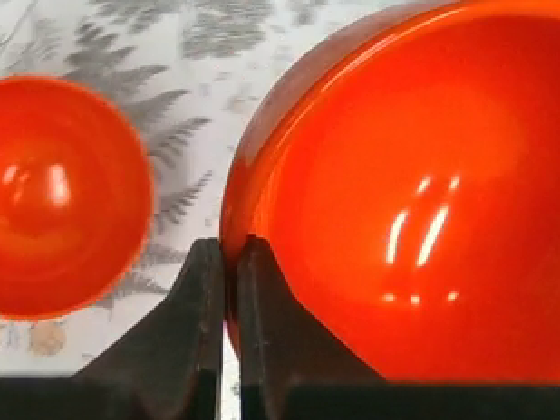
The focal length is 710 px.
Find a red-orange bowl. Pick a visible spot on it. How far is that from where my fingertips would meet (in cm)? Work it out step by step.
Where the fingertips would meet: at (235, 255), depth: about 14.9 cm
Red-orange bowl: at (29, 174), depth: about 35.2 cm
Forward = object depth - fingertip depth = 35.2 - 14.9 = 20.3 cm
Right of the fingertips: about -10.3 cm
Down from the fingertips: about -1.4 cm
Distance = sqrt(forward^2 + right^2 + down^2) = sqrt(20.3^2 + (-10.3)^2 + (-1.4)^2) = 22.8 cm
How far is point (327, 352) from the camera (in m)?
0.087
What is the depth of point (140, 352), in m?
0.087
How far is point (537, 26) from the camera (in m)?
0.143
